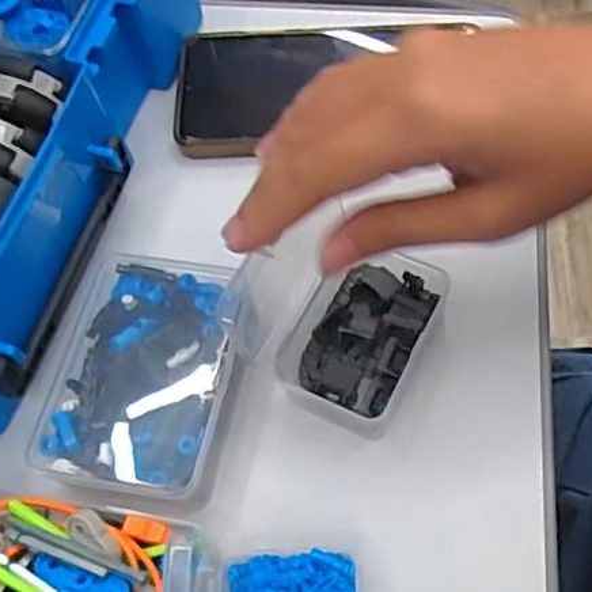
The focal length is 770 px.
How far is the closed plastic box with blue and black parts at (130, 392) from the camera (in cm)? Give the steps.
Endpoints: (173, 260), (106, 490)
True size ≈ 9.8 cm
Size in the image = sqrt((173 - 106)^2 + (490 - 260)^2) = 240 px
Distance from the camera = focal length * true size / size in the image = 770 * 9.8 / 240 = 31.4 cm
